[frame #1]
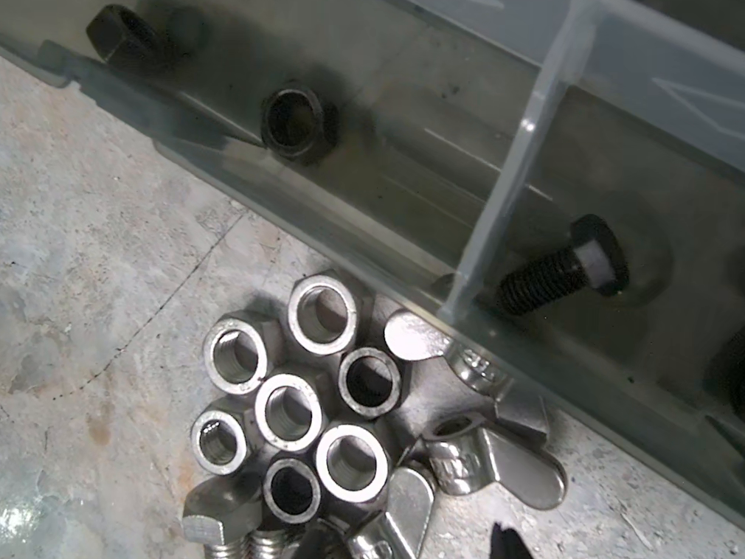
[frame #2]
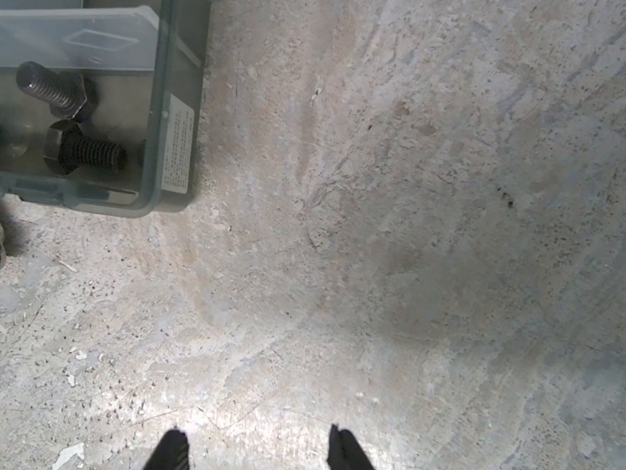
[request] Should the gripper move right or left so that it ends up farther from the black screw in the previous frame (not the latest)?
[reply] Left.
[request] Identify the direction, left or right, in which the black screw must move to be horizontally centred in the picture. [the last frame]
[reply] Right.
